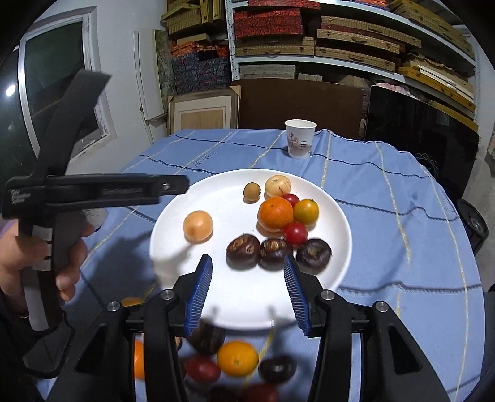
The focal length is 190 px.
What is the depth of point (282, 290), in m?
0.19
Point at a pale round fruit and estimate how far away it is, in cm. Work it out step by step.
Position in the image: (198, 224)
Edges: (195, 211), (201, 241)
Apparent size = sqrt((201 - 195)^2 + (241 - 211)^2) = 31 px
Actual size ≈ 4.1 cm
Distance from the camera = focal length * actual size / apparent size = 190 * 4.1 / 31 = 25.1 cm
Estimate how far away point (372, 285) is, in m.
0.18
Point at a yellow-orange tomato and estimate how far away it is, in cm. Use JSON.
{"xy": [236, 357], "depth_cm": 12.1}
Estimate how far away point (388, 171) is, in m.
0.37
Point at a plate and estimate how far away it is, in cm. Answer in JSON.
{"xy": [250, 299], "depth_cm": 18.8}
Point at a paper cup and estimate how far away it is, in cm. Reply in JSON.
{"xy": [299, 130], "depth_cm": 37.5}
